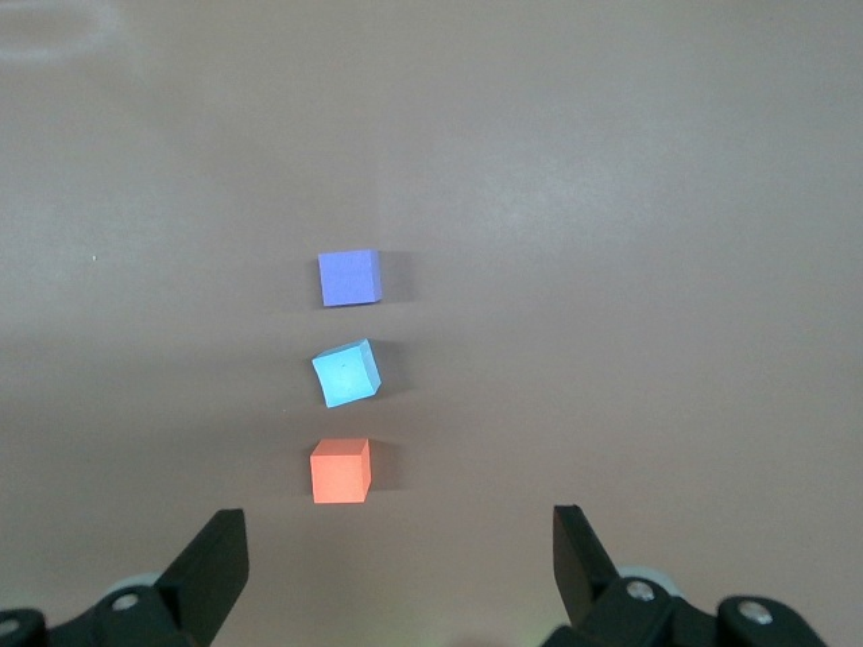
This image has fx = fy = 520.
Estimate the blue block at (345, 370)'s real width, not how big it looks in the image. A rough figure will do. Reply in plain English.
The blue block at (345, 370) is roughly 67 mm across.
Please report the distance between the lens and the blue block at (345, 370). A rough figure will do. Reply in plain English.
The blue block at (345, 370) is at a depth of 607 mm.
